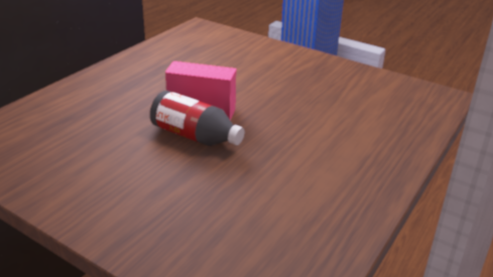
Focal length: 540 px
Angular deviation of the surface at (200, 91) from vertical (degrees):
0°
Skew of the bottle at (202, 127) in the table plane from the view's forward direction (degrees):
60°
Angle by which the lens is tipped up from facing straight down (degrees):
56°
